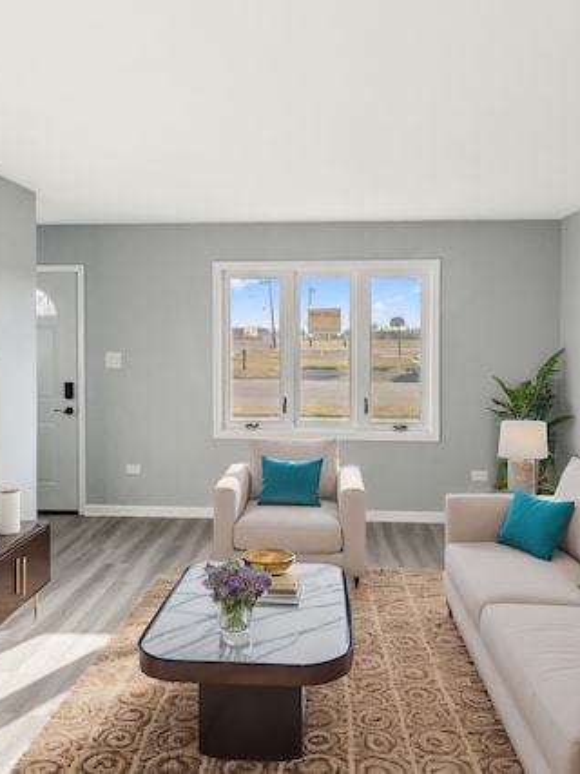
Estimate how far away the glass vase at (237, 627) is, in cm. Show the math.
Edge pixels: (235, 608), (235, 647)
Actual size ≈ 15.1 cm
Size in the image = 647 - 608 = 39 px
Focal length ≈ 720 px
Distance from the camera = focal length * actual size / size in the image = 720 * 15.1 / 39 = 278.8 cm
